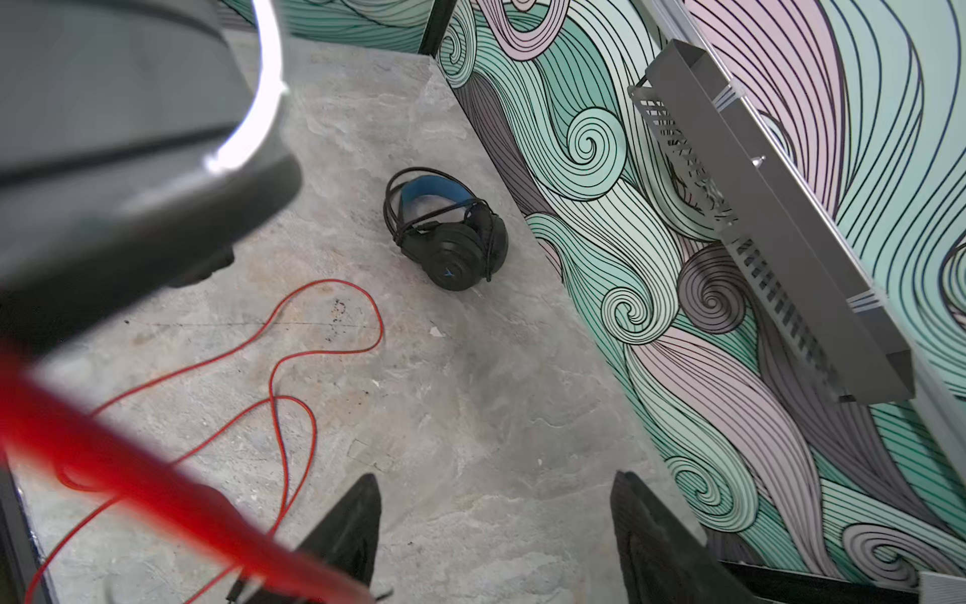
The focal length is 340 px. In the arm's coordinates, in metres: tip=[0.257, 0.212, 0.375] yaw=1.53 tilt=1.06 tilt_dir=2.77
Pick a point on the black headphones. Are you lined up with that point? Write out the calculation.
Black headphones: pixel (458, 250)
Going straight down, the gripper lands at: (321, 494)
Gap right in the image ~ 0.104 m
Gap up in the image ~ 0.287 m
Image right, in the arm's axes = (cos(yaw), sin(yaw)) = (cos(1.53), sin(1.53)) = (0.041, 0.999)
Image up, in the arm's axes = (-sin(yaw), cos(yaw)) = (-0.999, 0.041)
Move = gap right * image right + gap up * image up = 0.104 * (0.041, 0.999) + 0.287 * (-0.999, 0.041) = (-0.282, 0.116) m
New position = tip + move = (0.257, 0.212) + (-0.282, 0.116) = (-0.025, 0.328) m
Length of the move = sqrt((-0.282)**2 + 0.116**2) = 0.305 m
Lined up (within 0.02 m)? 0.305 >= 0.02, so no
